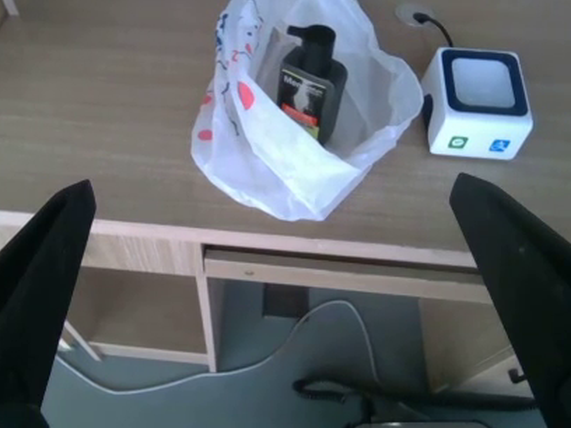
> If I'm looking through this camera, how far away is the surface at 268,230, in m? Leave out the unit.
0.458
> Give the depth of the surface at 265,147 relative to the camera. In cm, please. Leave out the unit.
43.3
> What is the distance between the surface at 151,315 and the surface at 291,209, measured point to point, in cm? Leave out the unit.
66.2
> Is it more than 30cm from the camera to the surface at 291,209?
Yes.
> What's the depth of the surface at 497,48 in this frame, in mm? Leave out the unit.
661
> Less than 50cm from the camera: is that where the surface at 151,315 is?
No.
